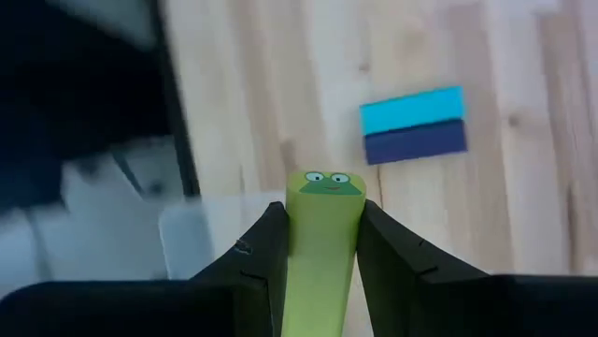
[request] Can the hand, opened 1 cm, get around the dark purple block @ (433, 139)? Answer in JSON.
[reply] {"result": false}
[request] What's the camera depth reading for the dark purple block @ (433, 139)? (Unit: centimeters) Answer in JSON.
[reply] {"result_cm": 23.1}
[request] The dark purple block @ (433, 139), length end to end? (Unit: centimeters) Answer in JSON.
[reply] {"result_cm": 7.3}
